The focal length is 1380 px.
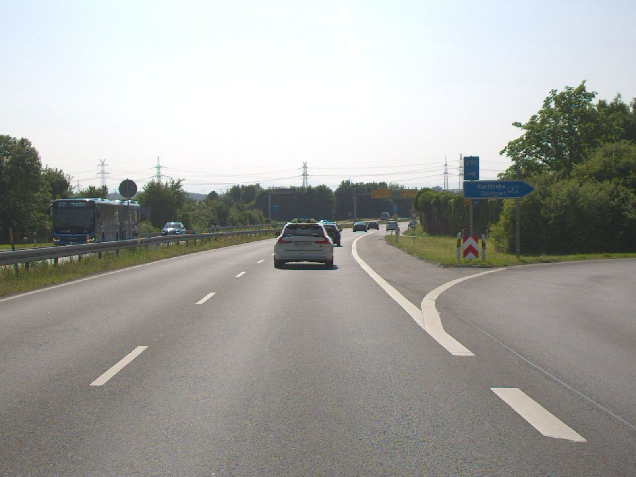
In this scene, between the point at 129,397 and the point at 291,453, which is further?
the point at 129,397

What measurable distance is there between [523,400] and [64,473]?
4777 mm

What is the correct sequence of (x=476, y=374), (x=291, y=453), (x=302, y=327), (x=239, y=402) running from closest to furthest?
1. (x=291, y=453)
2. (x=239, y=402)
3. (x=476, y=374)
4. (x=302, y=327)

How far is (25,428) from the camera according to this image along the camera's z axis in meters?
10.1

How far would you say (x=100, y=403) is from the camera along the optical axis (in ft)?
37.4

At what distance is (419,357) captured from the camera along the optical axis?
15.4 m

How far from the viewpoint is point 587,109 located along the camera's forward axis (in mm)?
74083

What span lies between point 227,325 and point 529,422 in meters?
9.54

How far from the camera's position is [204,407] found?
11.0 metres

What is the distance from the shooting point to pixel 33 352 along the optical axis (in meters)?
15.4

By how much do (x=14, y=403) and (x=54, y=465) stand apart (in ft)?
9.67

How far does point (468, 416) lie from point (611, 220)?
5373cm

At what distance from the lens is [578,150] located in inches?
2917

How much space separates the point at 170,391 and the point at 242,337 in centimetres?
577

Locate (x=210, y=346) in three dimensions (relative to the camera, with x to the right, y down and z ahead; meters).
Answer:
(-1.30, 1.29, 16.60)

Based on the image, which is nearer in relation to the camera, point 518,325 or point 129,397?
point 129,397

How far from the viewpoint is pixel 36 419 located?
411 inches

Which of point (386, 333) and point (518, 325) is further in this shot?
point (518, 325)

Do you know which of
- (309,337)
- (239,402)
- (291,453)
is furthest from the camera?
(309,337)

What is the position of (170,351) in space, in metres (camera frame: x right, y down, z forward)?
(-1.72, 1.30, 16.01)

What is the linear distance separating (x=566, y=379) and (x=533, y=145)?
64.0 metres

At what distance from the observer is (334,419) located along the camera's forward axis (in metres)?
10.6

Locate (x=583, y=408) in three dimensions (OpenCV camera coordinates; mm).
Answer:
(2205, 1400, 11483)
